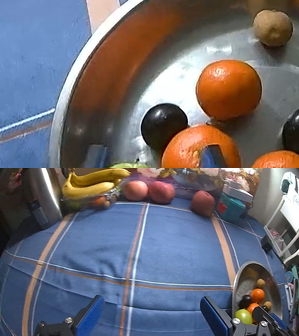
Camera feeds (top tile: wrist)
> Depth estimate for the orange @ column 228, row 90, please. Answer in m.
0.159 m.
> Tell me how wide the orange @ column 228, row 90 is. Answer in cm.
It's about 3.5 cm across.
